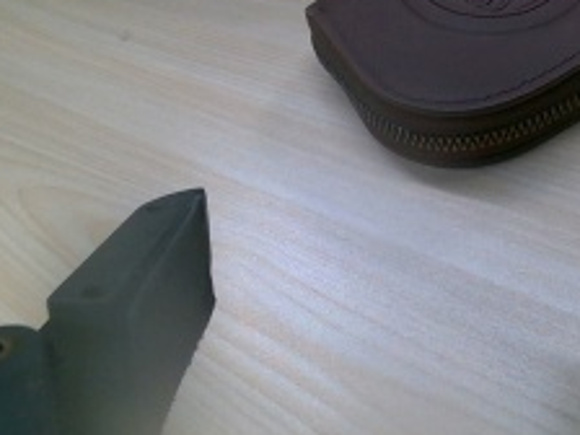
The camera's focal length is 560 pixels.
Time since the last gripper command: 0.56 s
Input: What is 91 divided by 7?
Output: 13.
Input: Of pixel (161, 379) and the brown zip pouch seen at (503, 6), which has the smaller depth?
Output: It looks like pixel (161, 379) is nearer.
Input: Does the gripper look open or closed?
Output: It looks open.
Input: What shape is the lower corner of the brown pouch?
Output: Rounded.
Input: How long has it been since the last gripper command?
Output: It has been 0.56 seconds since the last gripper command.
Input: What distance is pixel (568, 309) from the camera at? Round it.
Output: I'd say 13 centimetres.
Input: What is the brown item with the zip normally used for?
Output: It is normally used for holding and protecting small belongings.
